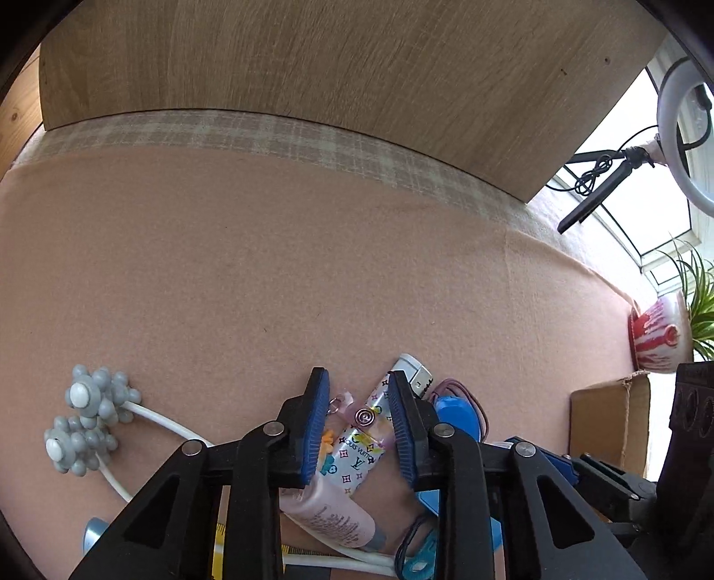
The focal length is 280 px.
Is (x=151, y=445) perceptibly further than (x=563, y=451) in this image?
No

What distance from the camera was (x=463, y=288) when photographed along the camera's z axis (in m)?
0.176

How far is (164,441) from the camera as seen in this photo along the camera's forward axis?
89 mm

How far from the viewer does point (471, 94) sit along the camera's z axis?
15.7cm

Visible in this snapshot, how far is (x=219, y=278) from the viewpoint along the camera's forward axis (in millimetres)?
122

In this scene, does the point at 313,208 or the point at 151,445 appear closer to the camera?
the point at 151,445

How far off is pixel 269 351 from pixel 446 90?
0.218m

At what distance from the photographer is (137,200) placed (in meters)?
0.113

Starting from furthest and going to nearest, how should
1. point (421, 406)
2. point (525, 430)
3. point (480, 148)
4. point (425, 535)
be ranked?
point (480, 148) > point (525, 430) > point (425, 535) > point (421, 406)

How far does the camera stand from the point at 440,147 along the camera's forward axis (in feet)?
0.675

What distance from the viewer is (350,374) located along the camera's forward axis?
0.430 feet

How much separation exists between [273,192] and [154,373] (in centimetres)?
11.7

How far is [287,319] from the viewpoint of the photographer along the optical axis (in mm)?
129

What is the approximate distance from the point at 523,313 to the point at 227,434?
8.65 inches

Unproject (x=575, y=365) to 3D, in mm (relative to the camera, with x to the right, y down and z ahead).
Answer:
(222, 63, 211)

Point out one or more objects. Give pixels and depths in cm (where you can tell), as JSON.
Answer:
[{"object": "small charm", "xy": [328, 440], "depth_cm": 11.1}, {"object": "pink tube", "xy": [330, 513], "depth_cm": 7.3}, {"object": "potted plant", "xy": [661, 335]}, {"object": "white patterned lighter", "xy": [357, 451], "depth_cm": 11.1}, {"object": "wooden board", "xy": [313, 67]}]

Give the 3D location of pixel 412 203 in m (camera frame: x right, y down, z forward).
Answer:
(0.038, -0.070, 0.181)

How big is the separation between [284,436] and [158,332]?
8.1 centimetres
